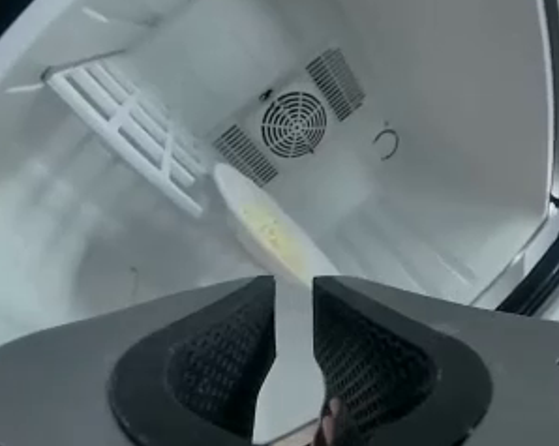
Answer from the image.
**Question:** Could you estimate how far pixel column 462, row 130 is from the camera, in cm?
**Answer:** I'd say 26.2 cm.

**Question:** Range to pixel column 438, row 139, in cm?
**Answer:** It's roughly 31.7 cm from the lens.

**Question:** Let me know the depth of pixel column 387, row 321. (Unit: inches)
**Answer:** Approximately 3.1 in.

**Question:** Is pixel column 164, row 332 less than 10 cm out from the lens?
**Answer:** yes

